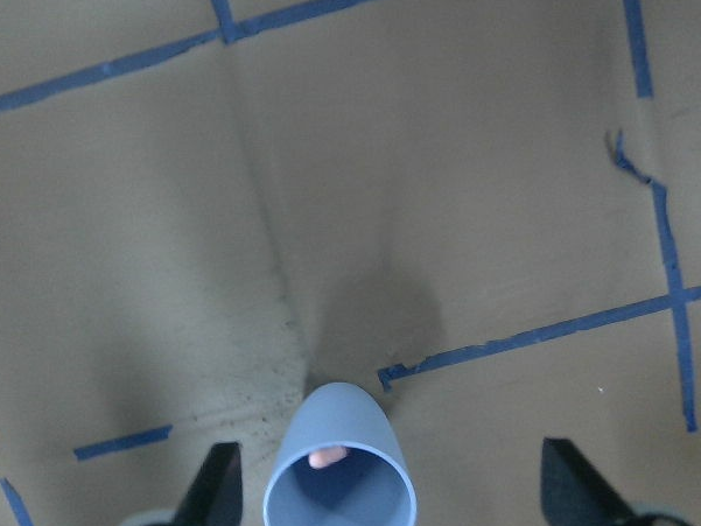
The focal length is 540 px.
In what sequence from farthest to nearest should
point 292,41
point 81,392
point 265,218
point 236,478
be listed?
point 81,392 > point 265,218 > point 292,41 > point 236,478

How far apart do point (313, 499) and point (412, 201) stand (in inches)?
7.62

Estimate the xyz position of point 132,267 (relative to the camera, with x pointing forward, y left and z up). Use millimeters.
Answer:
(353, 143, -3)

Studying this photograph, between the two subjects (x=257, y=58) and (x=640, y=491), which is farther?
(x=640, y=491)

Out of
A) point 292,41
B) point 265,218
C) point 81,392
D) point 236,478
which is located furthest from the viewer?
point 81,392

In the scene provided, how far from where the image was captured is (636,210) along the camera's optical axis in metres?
0.35

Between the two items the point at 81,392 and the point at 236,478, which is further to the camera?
the point at 81,392

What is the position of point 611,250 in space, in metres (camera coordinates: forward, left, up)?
(0.352, -0.171, 0.008)

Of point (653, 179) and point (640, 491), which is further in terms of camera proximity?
point (640, 491)

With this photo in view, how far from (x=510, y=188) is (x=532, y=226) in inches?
1.16

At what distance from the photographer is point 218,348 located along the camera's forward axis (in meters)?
0.36

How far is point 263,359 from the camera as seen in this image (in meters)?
0.37

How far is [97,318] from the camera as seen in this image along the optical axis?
36.1cm

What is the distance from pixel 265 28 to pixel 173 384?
240 millimetres

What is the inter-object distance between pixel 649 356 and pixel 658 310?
0.03 meters

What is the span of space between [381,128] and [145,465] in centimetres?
28.6

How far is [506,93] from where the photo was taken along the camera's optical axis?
13.03 inches

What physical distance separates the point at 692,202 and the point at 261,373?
305 mm

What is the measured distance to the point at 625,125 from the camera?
13.21 inches

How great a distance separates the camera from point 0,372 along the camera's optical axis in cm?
36.8

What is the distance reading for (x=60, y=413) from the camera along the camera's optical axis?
37.5 centimetres

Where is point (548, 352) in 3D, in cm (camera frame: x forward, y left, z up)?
(36.7, -13.5, -6.1)

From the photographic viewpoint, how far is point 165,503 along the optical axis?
1.280 ft
